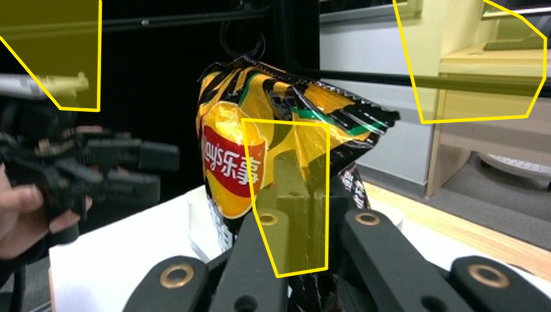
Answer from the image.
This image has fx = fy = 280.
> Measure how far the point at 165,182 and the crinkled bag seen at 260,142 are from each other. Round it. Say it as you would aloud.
Fifty-six inches
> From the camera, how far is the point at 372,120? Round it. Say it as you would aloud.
Three inches
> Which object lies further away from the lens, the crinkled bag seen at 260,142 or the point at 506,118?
The point at 506,118
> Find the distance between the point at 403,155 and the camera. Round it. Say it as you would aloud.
Sixty-two inches
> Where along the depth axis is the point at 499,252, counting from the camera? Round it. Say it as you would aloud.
Sixteen inches
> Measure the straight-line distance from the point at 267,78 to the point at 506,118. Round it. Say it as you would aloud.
Fifty-seven inches
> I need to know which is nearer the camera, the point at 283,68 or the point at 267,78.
The point at 267,78
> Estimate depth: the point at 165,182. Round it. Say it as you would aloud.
Fifty-six inches
